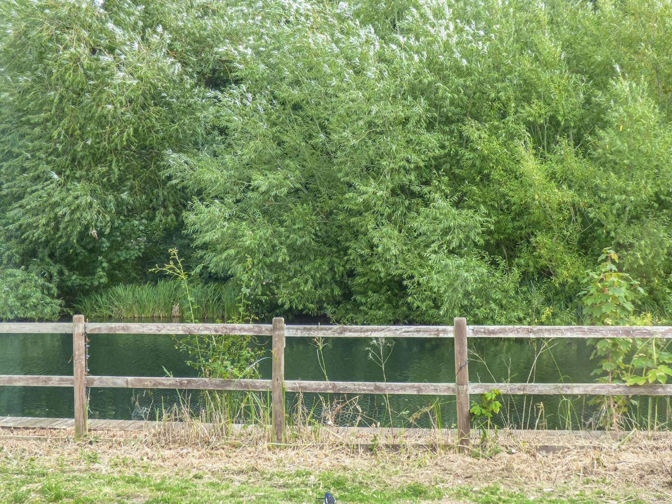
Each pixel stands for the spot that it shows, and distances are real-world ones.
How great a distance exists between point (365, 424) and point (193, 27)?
16.7 meters

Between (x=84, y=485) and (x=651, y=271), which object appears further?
(x=651, y=271)

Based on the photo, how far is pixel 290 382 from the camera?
6.08 meters

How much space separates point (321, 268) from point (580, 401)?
9.74 m

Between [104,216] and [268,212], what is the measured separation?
542 cm

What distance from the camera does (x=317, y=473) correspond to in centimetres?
519

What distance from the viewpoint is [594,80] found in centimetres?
1725

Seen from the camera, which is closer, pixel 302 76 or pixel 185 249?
pixel 302 76

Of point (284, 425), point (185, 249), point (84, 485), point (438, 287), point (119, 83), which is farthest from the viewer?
point (185, 249)

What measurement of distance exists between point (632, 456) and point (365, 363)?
8465 mm

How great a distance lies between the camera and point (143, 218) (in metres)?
21.7

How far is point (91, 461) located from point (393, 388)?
2.69 m

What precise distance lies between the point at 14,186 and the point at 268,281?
876cm

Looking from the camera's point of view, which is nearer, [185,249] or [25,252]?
[25,252]

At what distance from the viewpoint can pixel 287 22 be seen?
19.1m

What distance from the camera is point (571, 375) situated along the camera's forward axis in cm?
1145

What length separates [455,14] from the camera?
1761 cm

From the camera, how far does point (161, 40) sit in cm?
1958

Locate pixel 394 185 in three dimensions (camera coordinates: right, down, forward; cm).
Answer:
(149, -170, 1638)

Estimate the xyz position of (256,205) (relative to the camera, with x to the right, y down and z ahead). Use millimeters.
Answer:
(-2199, -1306, 17849)

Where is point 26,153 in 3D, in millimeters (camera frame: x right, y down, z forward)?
(-9261, -2933, 19144)

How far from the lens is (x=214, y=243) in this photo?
59.3 ft

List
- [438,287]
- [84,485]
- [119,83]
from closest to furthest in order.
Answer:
1. [84,485]
2. [438,287]
3. [119,83]
